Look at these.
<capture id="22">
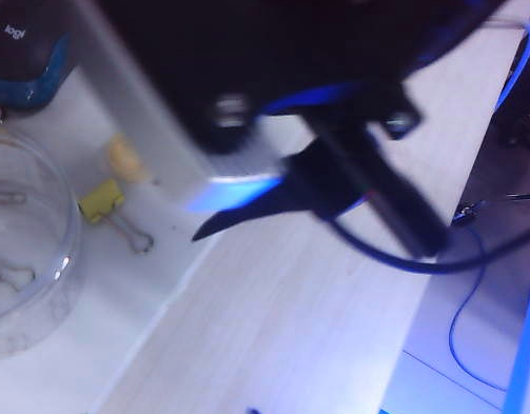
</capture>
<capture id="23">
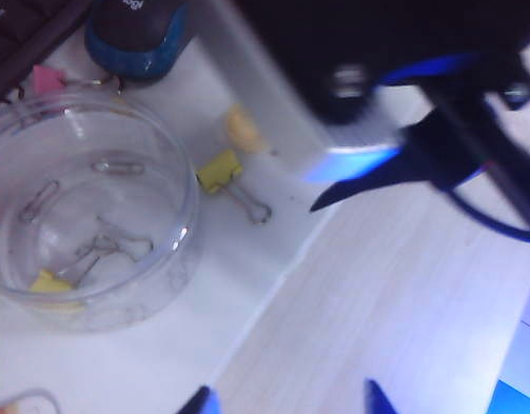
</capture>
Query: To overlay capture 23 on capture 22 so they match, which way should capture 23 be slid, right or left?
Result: left
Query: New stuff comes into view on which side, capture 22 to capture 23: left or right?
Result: left
